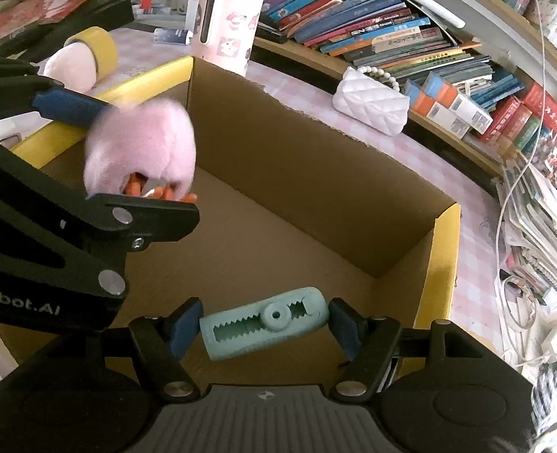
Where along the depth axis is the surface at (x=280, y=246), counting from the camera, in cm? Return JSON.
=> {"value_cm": 26.4}
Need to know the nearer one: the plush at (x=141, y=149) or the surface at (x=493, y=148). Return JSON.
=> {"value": "plush at (x=141, y=149)"}
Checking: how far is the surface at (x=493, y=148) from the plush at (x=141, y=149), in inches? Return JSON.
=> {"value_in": 26.0}
